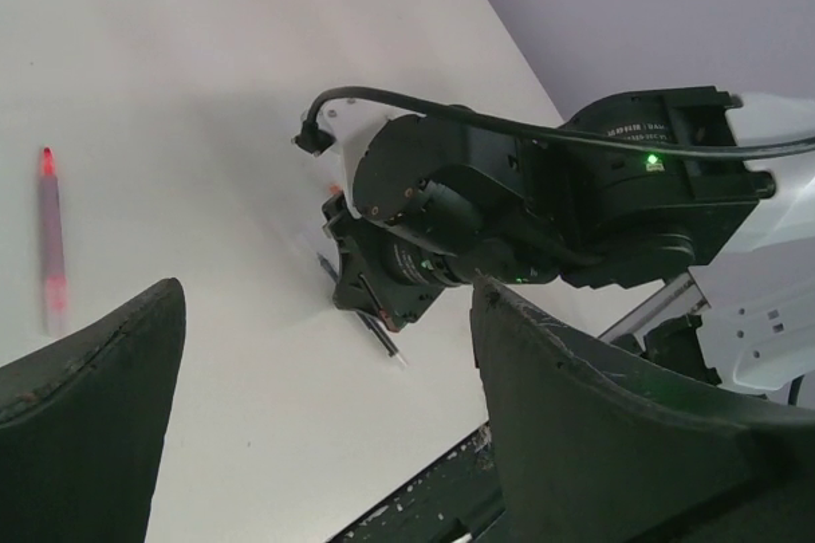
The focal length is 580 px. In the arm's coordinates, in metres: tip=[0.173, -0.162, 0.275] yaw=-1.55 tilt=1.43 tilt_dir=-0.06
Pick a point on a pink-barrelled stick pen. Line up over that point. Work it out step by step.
Pink-barrelled stick pen: pixel (48, 181)
Going straight down, the gripper lands at: (116, 444)
Gap right in the picture ≈ -0.077 m
Gap up in the picture ≈ 0.169 m
Picture right, in the arm's axes = (cos(yaw), sin(yaw)) = (cos(-1.55), sin(-1.55)) = (0.021, -1.000)
Picture up, in the arm's axes = (-sin(yaw), cos(yaw)) = (1.000, 0.021)
Move = gap right * picture right + gap up * picture up = -0.077 * (0.021, -1.000) + 0.169 * (1.000, 0.021) = (0.167, 0.081) m
New position = tip + move = (0.173, -0.162) + (0.167, 0.081) = (0.340, -0.081) m
Length of the move = sqrt(0.167^2 + 0.081^2) = 0.186 m
Lined up already (within 0.02 m)? 0.186 >= 0.02, so no
